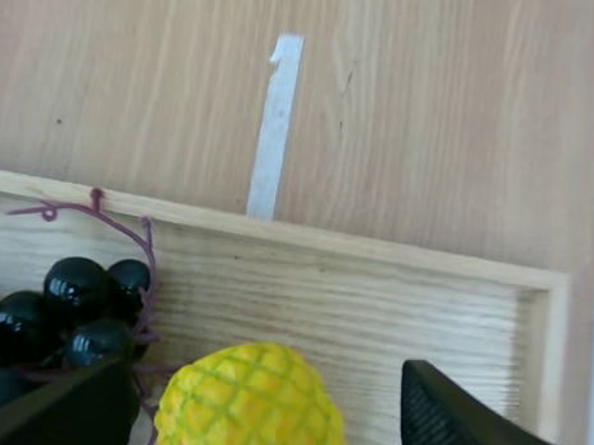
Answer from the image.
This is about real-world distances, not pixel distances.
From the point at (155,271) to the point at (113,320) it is 1.0 in.
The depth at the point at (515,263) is 8.6 in.
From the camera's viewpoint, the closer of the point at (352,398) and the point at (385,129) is the point at (352,398).
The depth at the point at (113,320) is 6.7 in.
